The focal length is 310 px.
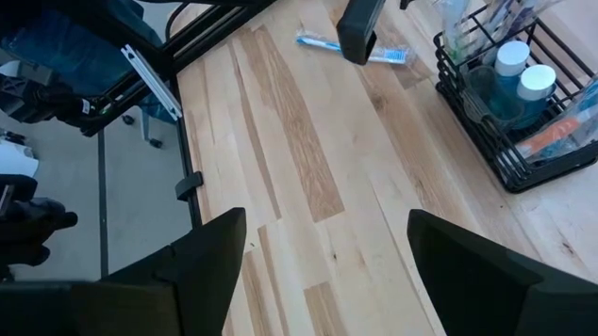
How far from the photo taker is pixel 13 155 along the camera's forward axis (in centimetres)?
240.6

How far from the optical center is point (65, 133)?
243.4cm

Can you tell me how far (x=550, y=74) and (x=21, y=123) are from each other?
148.08 inches

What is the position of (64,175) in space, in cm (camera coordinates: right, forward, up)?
(-176.3, 227.6, -5.7)

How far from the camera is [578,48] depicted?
12.69 inches

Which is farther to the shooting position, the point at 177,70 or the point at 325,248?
the point at 177,70

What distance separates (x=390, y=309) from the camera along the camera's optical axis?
1.113 ft

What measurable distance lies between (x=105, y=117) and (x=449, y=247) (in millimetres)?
783

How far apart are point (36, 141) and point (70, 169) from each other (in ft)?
2.38

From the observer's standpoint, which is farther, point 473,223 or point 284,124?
point 284,124

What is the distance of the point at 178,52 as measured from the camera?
0.62 m

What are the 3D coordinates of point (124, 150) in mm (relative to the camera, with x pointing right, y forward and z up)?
(-1145, 2000, 118)

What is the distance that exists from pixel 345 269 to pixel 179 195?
0.31 metres

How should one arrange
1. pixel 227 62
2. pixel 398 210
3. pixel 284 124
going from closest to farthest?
1. pixel 398 210
2. pixel 284 124
3. pixel 227 62

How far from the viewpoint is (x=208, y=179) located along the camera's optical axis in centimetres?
51.2

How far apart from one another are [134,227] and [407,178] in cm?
181.3

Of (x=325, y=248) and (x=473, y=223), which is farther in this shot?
(x=325, y=248)

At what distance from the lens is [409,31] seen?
415 millimetres

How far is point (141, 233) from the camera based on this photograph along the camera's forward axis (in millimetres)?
1731

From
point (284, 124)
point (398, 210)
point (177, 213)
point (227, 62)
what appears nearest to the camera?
point (398, 210)

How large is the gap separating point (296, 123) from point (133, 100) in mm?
422

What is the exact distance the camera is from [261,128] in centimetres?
48.9

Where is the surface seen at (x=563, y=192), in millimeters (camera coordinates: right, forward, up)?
(258, 297, -24)
